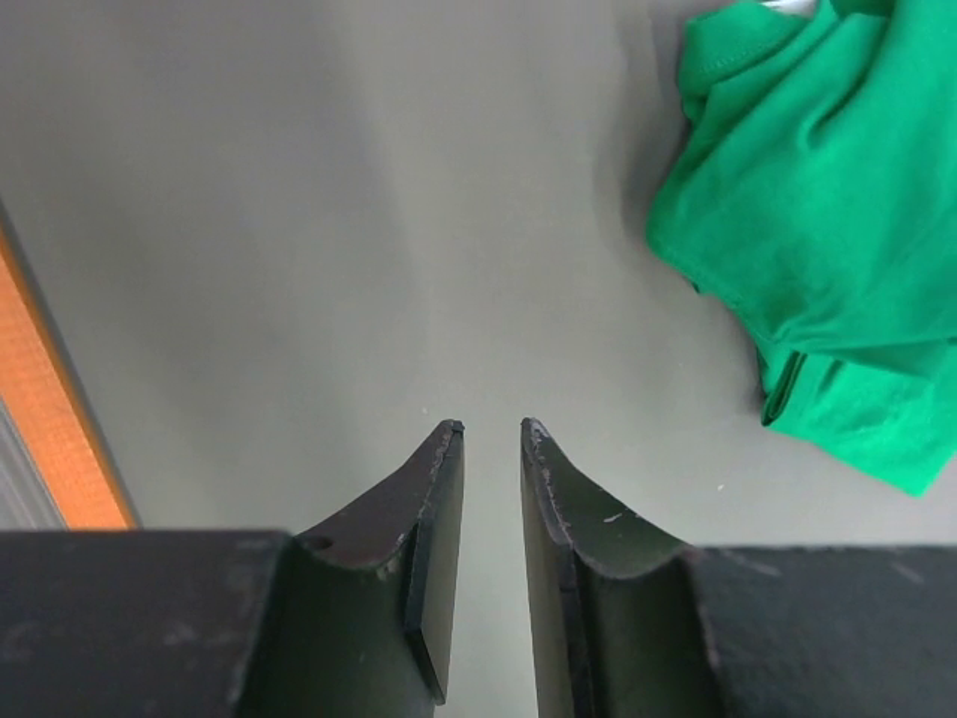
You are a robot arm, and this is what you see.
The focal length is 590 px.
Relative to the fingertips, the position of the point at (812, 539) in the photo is lower.
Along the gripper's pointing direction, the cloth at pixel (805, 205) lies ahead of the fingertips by 10.5 cm.
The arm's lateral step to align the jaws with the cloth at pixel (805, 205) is 11.8 cm to the right.
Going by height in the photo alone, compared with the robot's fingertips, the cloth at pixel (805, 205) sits higher.
